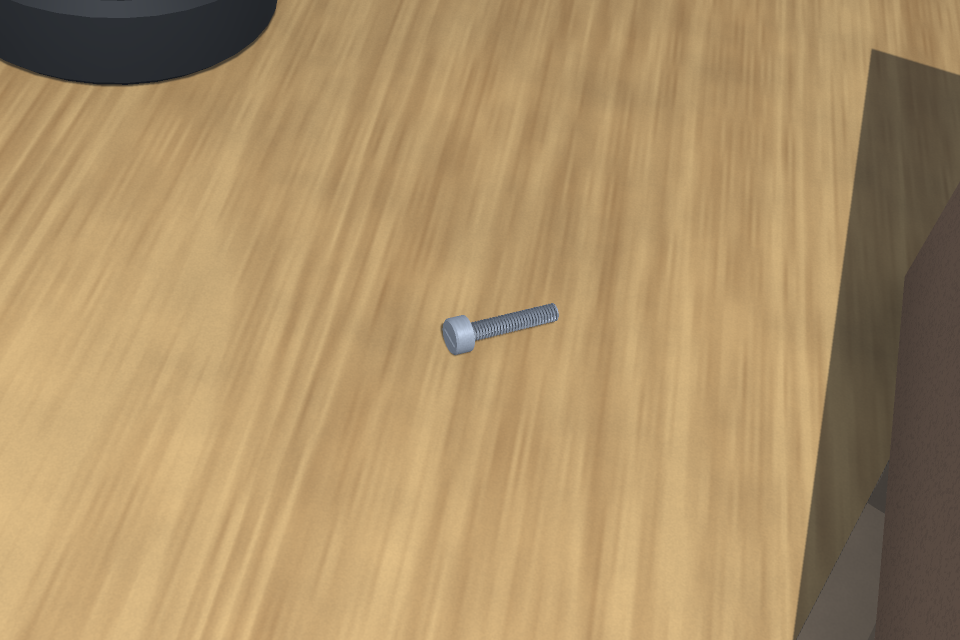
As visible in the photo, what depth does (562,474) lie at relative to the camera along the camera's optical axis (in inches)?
14.50

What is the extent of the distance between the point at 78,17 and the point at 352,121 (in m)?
0.098

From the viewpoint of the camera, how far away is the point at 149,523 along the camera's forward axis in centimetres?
33.7

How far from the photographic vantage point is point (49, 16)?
424 mm

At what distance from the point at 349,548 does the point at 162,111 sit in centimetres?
18.5

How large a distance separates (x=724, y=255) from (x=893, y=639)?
0.155 meters

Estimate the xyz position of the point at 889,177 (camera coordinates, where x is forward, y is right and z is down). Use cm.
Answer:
(48.5, 15.5, -5.4)

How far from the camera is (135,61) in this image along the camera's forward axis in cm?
44.1

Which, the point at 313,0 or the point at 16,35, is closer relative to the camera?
the point at 16,35

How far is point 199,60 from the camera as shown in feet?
1.489

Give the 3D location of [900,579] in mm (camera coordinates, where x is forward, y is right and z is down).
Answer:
(340, 111, 69)

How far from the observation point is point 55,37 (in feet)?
1.411

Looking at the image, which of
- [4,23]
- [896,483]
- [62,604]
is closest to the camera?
[62,604]

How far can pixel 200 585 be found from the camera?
1.073 ft

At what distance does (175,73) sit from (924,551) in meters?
0.292

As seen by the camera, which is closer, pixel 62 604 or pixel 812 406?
pixel 62 604

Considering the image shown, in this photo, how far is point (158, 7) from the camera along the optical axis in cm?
43.0
